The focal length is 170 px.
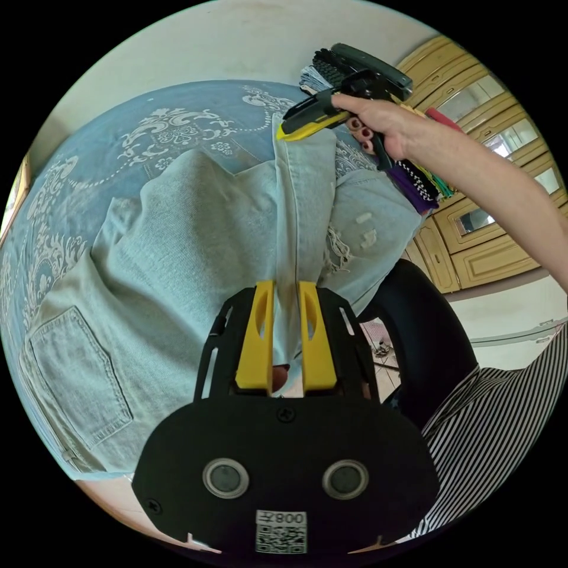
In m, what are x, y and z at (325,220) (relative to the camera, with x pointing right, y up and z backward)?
(0.096, 0.173, -0.387)

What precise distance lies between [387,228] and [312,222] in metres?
0.36

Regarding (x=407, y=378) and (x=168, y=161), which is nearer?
(x=168, y=161)

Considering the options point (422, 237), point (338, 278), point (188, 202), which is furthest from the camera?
point (422, 237)

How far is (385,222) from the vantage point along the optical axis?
0.54 metres

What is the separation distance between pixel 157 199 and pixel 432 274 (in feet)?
9.94

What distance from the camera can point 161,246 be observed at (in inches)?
7.57

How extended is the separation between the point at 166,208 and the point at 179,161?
10.9 cm

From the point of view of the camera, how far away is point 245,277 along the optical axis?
0.29m

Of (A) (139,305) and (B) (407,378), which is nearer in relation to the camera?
(A) (139,305)

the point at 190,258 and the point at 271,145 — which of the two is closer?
the point at 190,258

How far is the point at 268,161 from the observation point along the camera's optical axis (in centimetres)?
41.2

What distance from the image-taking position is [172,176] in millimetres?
193

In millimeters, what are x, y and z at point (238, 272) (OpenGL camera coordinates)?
(-83, 30, -280)

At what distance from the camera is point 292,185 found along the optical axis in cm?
36.9

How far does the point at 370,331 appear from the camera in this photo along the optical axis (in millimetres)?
1542

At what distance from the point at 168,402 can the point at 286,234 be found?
388 mm

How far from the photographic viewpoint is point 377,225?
0.50 meters

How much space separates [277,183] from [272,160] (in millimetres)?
167

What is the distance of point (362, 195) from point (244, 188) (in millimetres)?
452

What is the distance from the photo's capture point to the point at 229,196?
296 millimetres

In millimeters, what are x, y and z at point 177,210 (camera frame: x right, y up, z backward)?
(-162, 117, -198)

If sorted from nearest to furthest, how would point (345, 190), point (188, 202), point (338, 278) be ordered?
point (188, 202) < point (338, 278) < point (345, 190)
